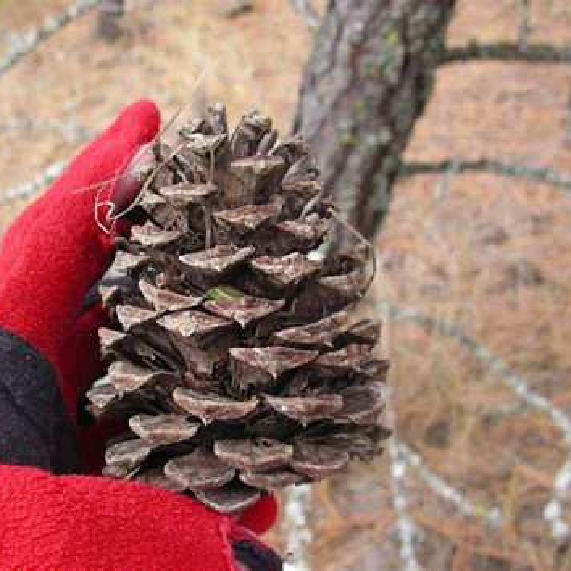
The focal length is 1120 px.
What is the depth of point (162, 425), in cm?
28.6
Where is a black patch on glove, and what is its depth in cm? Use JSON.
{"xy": [13, 407], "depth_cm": 30.1}
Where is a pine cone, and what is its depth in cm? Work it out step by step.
Position in the image: (236, 325)
Edge pixels: (220, 105), (242, 508)
Size in pixels = sqrt((242 - 220)**2 + (508 - 105)**2) = 404 px
Real size ~ 10.4 cm
Distance = focal length * real size / size in pixels = 1120 * 10.4 / 404 = 28.8 cm
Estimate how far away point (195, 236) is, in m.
0.289
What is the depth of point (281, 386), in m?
0.290
